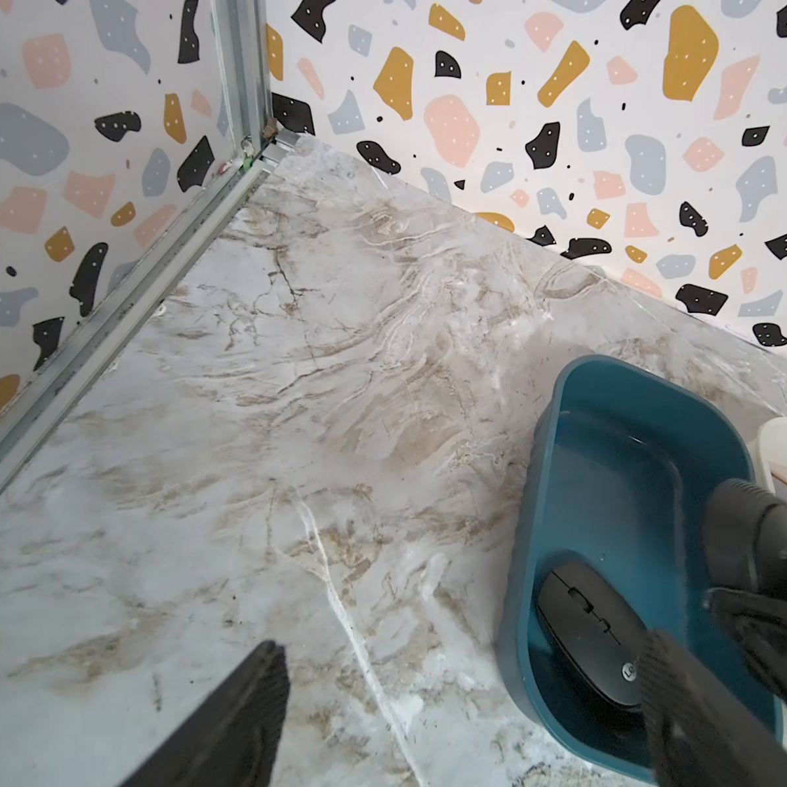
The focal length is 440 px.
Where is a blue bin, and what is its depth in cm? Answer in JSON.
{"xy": [635, 449], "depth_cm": 38.2}
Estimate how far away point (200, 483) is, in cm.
27.6
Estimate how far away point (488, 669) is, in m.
0.276
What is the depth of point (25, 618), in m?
0.225
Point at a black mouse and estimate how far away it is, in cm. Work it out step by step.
Location: (591, 624)
Edges: (570, 662), (632, 609)
Size in pixels = sqrt((632 - 570)^2 + (662 - 609)^2) = 82 px
True size ≈ 5.4 cm
Distance = focal length * true size / size in pixels = 440 * 5.4 / 82 = 29.0 cm
